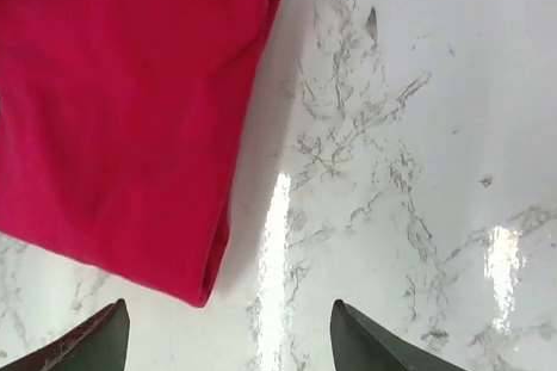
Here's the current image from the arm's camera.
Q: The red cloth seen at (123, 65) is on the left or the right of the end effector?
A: Left.
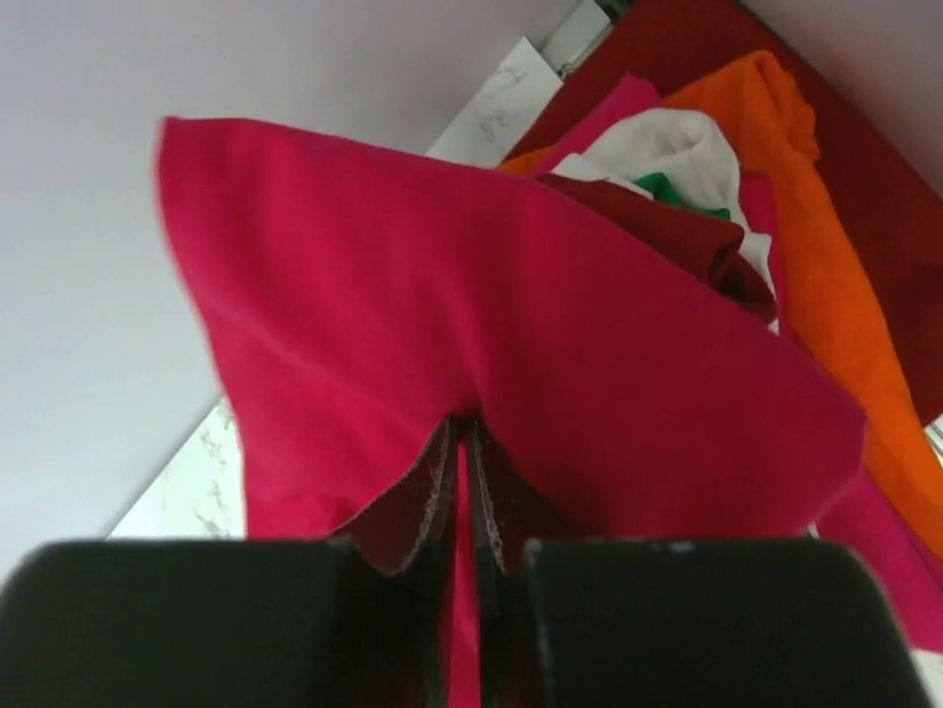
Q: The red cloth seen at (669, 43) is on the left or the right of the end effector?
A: Right.
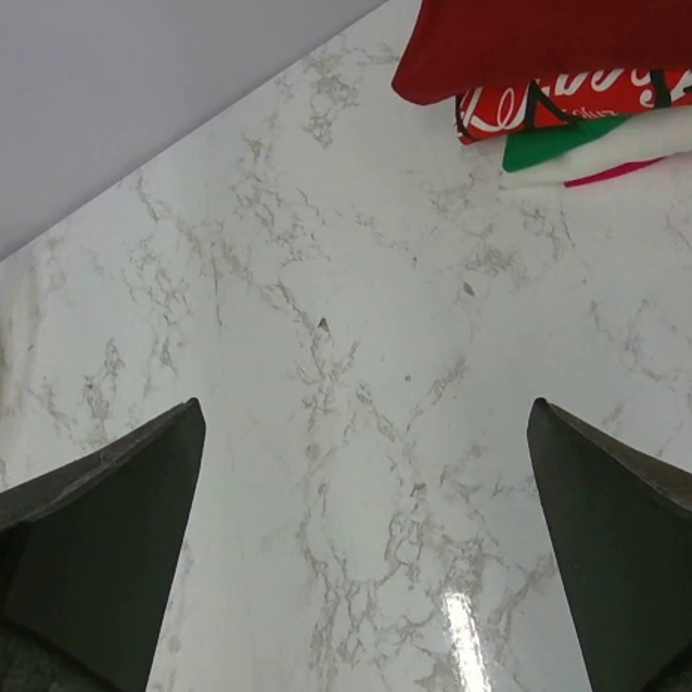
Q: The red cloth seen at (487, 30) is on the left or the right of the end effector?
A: Right.
